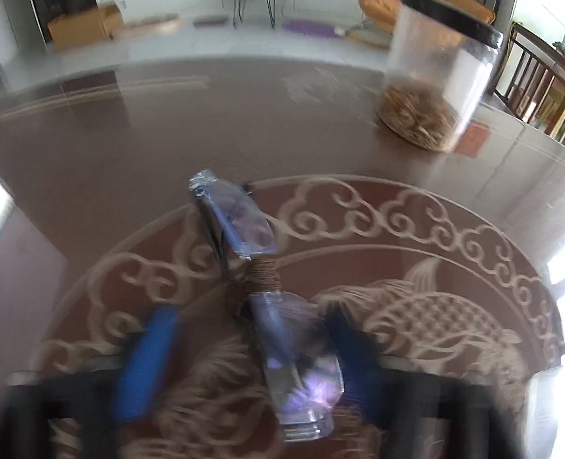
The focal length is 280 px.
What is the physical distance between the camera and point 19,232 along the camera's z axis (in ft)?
0.438

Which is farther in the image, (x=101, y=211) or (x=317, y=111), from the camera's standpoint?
(x=317, y=111)

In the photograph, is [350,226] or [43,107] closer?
[350,226]

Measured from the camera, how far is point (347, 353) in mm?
87

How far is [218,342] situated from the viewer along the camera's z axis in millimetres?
117

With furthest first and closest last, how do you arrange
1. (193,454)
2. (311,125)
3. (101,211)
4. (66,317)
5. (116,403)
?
(311,125)
(101,211)
(66,317)
(193,454)
(116,403)

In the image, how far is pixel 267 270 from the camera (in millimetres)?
122

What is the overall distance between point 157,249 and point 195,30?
7.607 ft

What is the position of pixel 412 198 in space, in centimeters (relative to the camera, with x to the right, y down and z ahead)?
(8.8, -2.1, 17.7)

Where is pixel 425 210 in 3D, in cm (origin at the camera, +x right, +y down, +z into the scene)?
(9.6, -1.3, 17.3)

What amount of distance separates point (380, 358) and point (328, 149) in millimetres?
151

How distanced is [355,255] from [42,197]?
21.5 centimetres

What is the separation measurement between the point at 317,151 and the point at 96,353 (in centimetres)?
18.2

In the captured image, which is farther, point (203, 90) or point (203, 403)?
point (203, 90)

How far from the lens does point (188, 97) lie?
0.735ft

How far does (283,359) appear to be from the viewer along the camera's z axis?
0.317ft

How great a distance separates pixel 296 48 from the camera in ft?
5.072

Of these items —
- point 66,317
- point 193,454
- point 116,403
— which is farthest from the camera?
point 66,317

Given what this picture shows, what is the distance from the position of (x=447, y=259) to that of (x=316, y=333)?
103mm

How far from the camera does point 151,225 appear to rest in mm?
147

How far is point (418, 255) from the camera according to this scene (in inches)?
6.01

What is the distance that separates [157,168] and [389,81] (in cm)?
17.9

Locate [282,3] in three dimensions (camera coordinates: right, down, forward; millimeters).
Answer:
(72, -1864, 1808)
